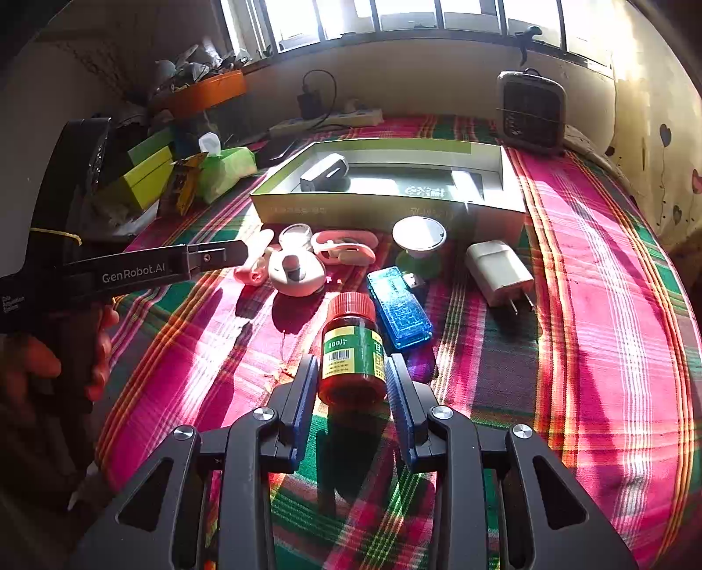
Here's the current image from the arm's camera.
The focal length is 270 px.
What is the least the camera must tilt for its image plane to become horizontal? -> 44 deg
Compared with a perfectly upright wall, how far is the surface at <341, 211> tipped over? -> 0 deg
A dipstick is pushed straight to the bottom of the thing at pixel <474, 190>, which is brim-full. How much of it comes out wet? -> 3.3 cm
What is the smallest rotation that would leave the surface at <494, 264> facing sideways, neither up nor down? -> 85 deg
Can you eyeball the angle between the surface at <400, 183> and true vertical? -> 89 deg
